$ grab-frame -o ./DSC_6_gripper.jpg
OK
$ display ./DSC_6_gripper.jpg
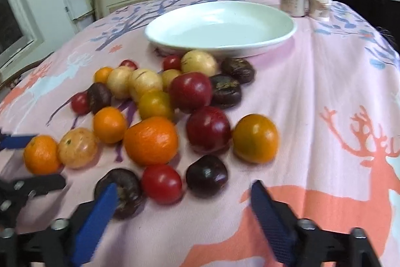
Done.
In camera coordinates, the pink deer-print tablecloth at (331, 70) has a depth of 21.6 cm.
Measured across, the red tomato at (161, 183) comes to 3.0 cm.
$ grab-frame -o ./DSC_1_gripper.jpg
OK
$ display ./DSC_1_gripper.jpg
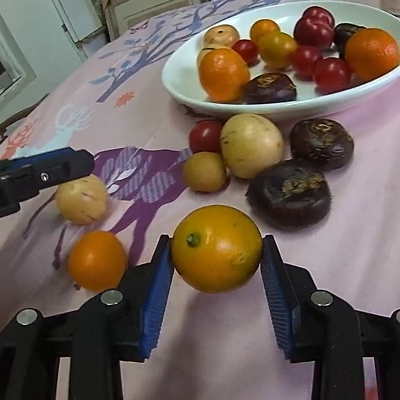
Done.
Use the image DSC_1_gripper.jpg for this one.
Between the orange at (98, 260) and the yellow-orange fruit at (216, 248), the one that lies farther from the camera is the orange.
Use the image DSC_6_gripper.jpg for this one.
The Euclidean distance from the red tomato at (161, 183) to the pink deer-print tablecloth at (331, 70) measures 26.1 cm.
